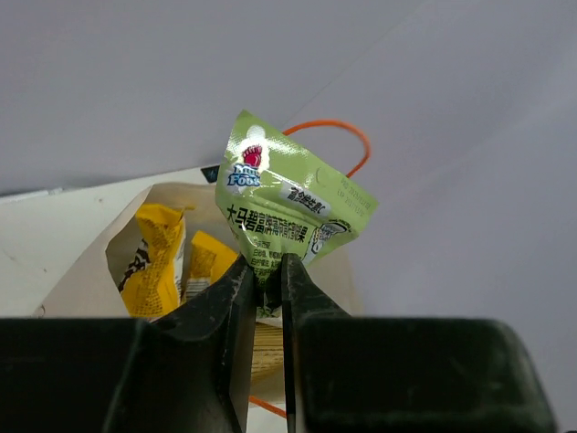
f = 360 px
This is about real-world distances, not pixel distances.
Distance, the spot at (196, 286) to the spot at (143, 195)? Reply in plain English. Answer: Straight-line distance, the spot at (196, 286) to the spot at (143, 195): 82 millimeters.
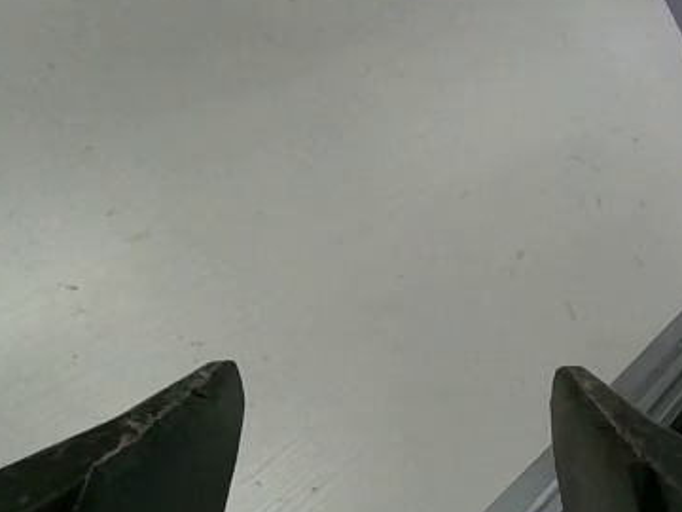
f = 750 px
Distance, the spot at (514, 272) to the spot at (292, 224)? Reply in plain English. Answer: Straight-line distance, the spot at (514, 272) to the spot at (292, 224): 152 millimeters.
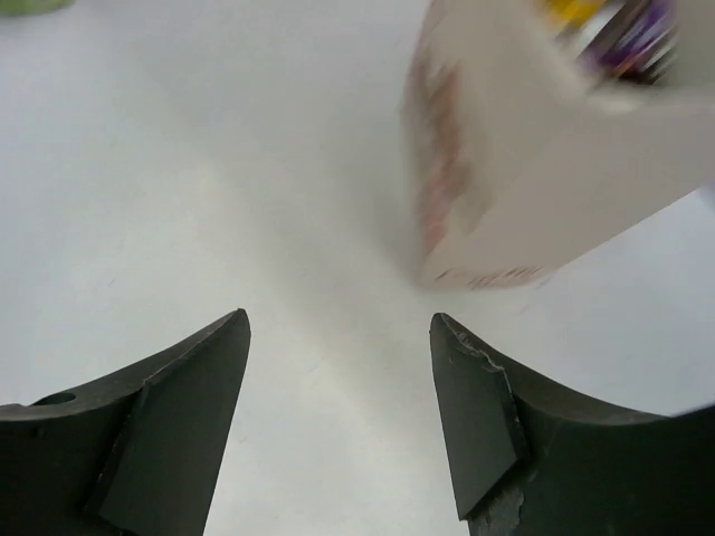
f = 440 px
Distance, the spot at (358, 41) to the spot at (56, 132)? Reply in plain English. Answer: Straight-line distance, the spot at (358, 41) to the spot at (56, 132): 359 millimeters.
